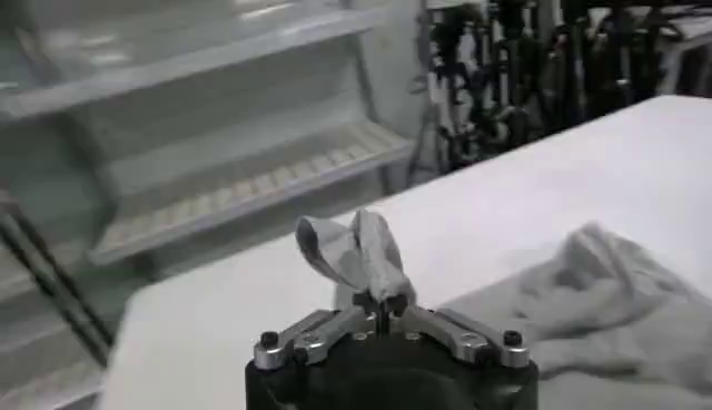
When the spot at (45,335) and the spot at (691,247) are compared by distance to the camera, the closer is the spot at (691,247).
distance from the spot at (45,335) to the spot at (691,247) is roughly 171 cm
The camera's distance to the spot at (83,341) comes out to 87 cm.
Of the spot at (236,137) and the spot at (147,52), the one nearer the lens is the spot at (147,52).
